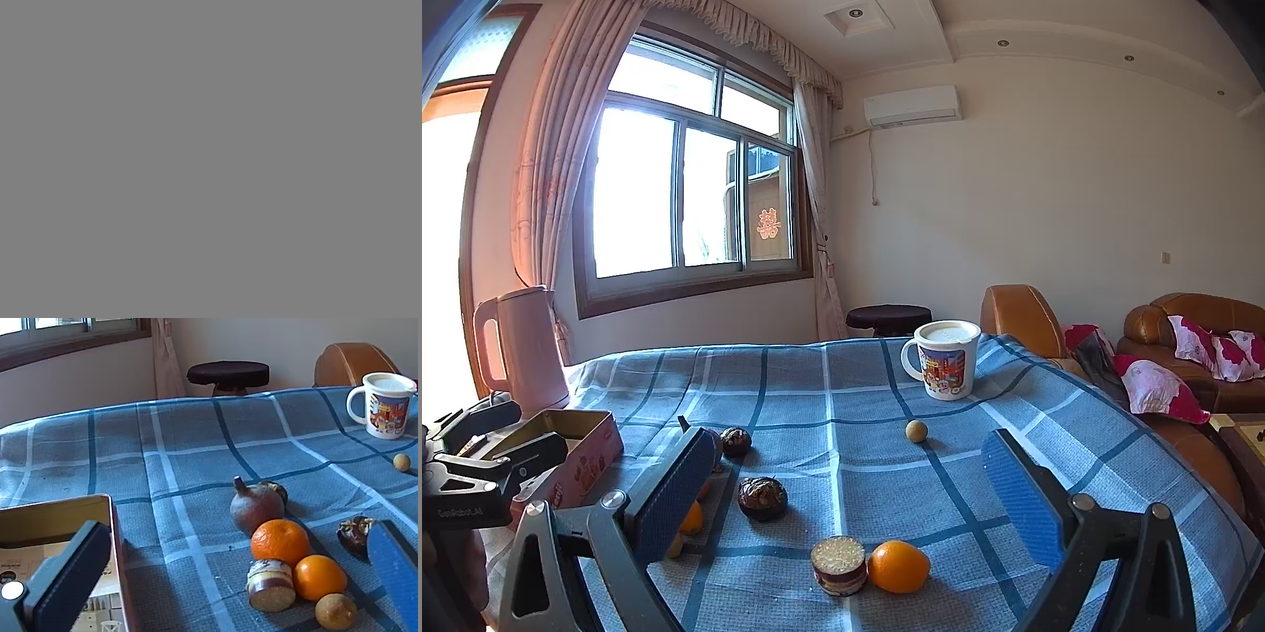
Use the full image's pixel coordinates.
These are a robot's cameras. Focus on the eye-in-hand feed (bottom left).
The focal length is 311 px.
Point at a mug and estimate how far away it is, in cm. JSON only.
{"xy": [385, 412], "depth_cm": 48.4}
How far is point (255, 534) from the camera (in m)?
0.244
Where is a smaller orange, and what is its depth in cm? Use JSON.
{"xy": [319, 577], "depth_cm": 19.9}
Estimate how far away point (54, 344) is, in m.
1.325
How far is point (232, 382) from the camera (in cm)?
216.3
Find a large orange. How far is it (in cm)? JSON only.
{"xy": [280, 542], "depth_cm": 22.9}
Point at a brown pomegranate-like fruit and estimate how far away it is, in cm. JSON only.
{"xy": [256, 506], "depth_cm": 26.8}
